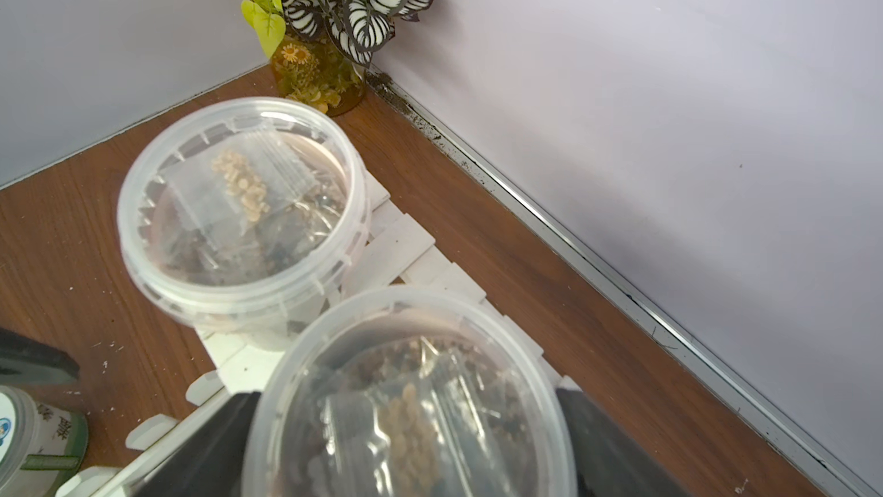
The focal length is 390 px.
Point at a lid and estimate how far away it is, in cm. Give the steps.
Position in the image: (411, 435)
Edges: (256, 411), (561, 411)
Size in pixels = 561 − 256 = 305 px
Real size ≈ 6.2 cm
Distance from the camera = focal length × real size ÷ size in pixels = 390 × 6.2 ÷ 305 = 7.9 cm
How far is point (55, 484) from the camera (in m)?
0.33
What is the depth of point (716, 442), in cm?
39.1
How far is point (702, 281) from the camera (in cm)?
41.5
